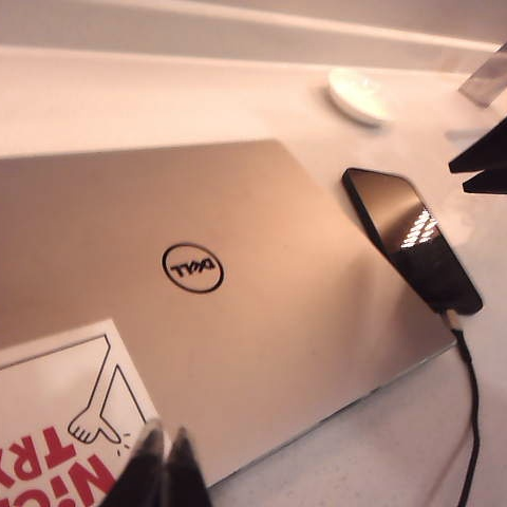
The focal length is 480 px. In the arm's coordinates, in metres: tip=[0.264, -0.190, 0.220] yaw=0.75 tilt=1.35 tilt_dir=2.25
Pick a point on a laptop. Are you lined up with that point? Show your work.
Laptop: at (131, 254)
Spot straight below the gripper: below the picture
Offset right in the picture ≈ -0.009 m
Offset up in the picture ≈ 0.167 m
Picture right, in the arm's axes = (cos(yaw), sin(yaw)) = (cos(0.75), sin(0.75)) = (0.732, 0.682)
Picture up, in the arm's axes = (-sin(yaw), cos(yaw)) = (-0.682, 0.732)
Move = offset right × picture right + offset up × picture up = -0.009 × (0.732, 0.682) + 0.167 × (-0.682, 0.732) = (-0.120, 0.116) m
Goal = tip + move = (0.264, -0.190) + (-0.120, 0.116) = (0.144, -0.074) m
Distance to move = √((-0.120)² + 0.116²) = 0.167 m
Lined up (within 0.02 m)? 0.167 ≥ 0.02, so no
